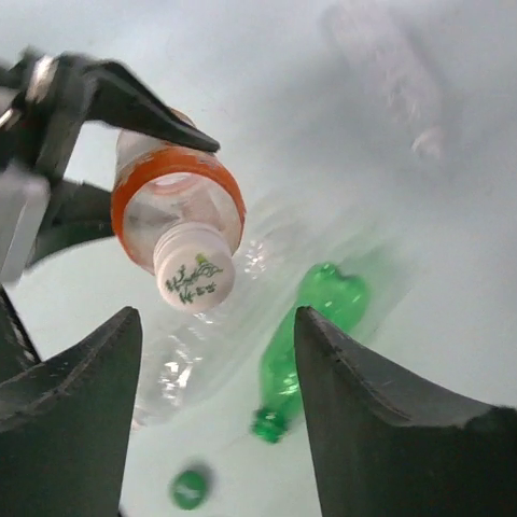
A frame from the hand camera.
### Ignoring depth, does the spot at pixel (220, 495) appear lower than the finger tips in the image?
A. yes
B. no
A

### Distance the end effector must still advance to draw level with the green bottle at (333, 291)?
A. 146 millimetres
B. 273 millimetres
A

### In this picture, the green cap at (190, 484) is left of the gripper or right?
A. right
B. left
B

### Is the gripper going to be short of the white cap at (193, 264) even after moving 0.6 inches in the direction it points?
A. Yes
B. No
A

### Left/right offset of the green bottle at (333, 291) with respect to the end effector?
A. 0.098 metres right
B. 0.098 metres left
A

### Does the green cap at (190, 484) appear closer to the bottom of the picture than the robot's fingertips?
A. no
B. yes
B

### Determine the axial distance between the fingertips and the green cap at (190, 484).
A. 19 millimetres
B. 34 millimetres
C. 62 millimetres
A

